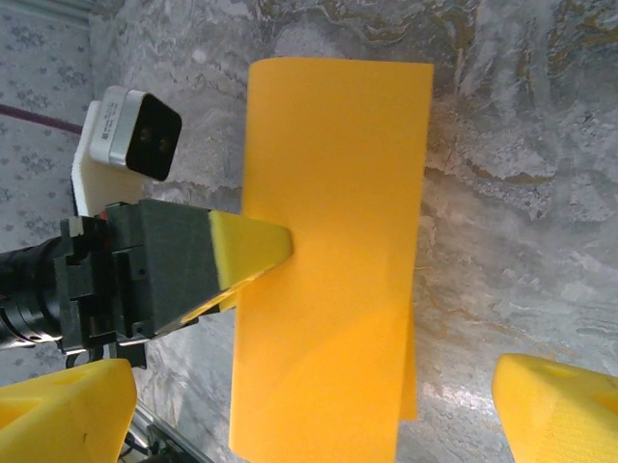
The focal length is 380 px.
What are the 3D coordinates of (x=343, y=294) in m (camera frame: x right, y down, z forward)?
(0.015, 0.029, 0.175)

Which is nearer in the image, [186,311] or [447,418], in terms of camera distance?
[186,311]

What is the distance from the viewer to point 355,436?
17.3 centimetres

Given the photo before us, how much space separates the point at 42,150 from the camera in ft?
2.235

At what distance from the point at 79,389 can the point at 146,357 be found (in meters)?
0.570

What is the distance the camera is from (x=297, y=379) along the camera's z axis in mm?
178

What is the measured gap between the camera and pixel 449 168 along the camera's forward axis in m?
0.198

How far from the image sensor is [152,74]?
1.630 feet

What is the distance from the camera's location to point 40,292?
0.187 m

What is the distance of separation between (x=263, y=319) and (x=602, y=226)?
0.498ft

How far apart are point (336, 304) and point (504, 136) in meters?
0.112

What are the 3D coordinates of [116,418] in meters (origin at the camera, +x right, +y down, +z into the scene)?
(-0.045, 0.043, 0.086)

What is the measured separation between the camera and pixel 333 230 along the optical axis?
17.4 centimetres

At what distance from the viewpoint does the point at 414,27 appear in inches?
8.18

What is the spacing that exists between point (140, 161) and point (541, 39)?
20.2cm

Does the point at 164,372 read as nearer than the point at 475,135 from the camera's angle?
No

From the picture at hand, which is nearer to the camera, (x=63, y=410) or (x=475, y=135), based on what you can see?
(x=63, y=410)
